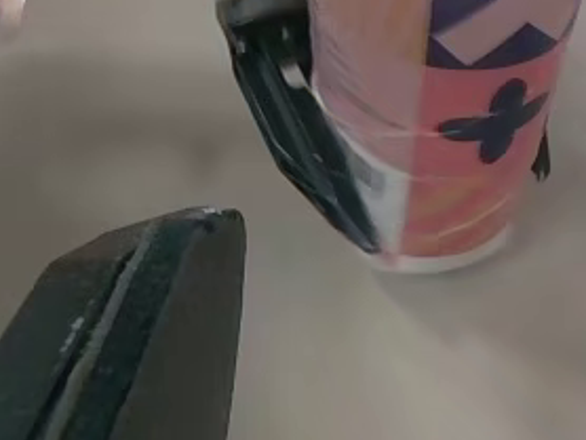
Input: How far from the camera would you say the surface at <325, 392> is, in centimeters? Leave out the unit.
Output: 23
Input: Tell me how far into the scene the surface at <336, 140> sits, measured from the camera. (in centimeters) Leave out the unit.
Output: 23
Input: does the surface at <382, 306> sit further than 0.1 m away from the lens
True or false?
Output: True.
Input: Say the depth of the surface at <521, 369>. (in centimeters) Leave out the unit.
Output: 23
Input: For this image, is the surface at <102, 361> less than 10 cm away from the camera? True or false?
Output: True.
